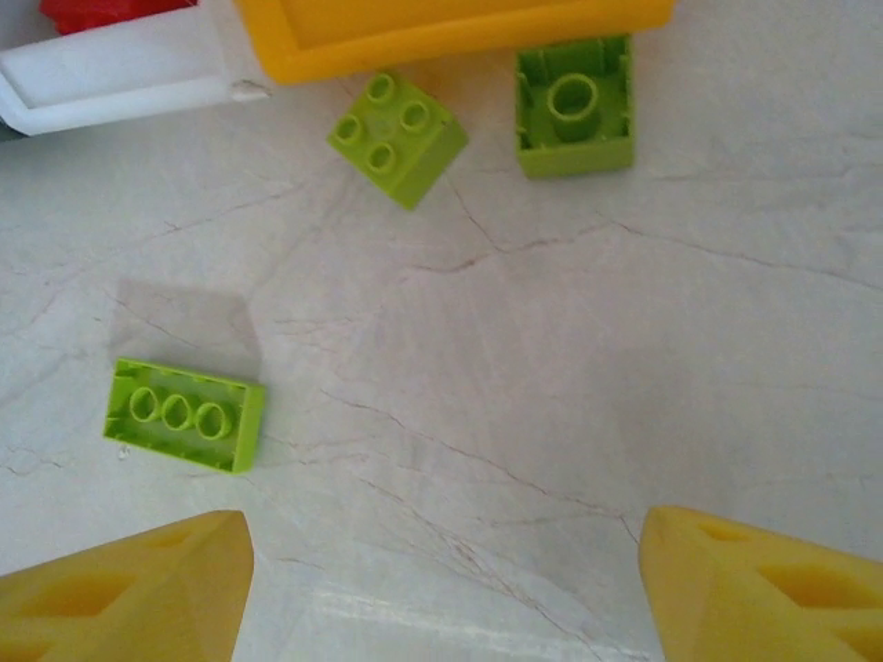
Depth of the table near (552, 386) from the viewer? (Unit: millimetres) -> 164 millimetres
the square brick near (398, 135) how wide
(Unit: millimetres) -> 36 millimetres
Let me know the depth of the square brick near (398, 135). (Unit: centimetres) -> 16.8 centimetres
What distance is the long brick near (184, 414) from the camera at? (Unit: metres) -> 0.197 metres
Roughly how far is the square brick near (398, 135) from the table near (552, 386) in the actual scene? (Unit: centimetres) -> 9.1 centimetres
